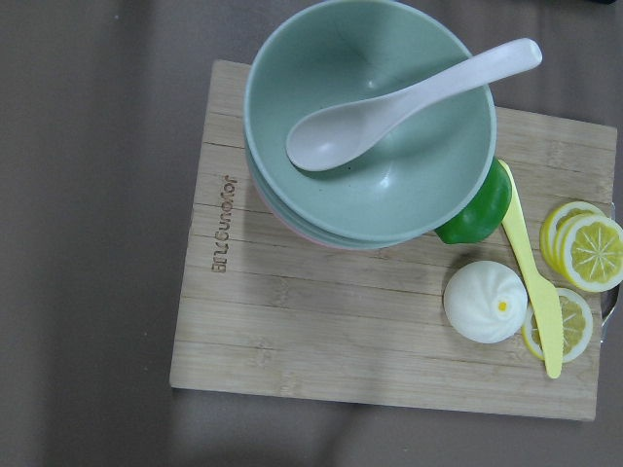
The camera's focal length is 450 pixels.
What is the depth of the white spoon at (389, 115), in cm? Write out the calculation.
Real span ≈ 14.9 cm
Edge pixels: (287, 153), (540, 61)
Span in the image = sqrt((540 - 287)^2 + (153 - 61)^2) = 269 px
Depth = focal length * real span / span in the image = 450 * 14.9 / 269 = 24.9 cm
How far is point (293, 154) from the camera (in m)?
0.28
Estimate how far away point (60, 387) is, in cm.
31.9
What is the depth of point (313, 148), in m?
0.28
